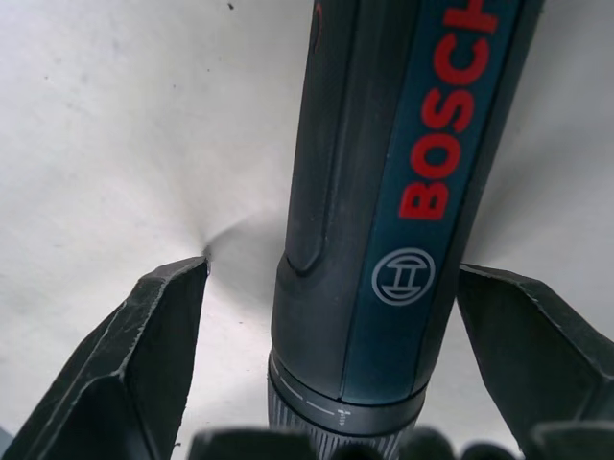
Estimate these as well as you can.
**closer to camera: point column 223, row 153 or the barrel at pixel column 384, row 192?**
The barrel at pixel column 384, row 192.

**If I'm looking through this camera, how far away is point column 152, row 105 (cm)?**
8.1 centimetres.

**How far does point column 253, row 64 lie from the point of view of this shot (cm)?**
7.6 centimetres.

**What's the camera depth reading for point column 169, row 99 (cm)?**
8.0 centimetres.

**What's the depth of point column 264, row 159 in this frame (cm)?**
8.7 centimetres.

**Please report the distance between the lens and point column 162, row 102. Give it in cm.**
8.0 centimetres.

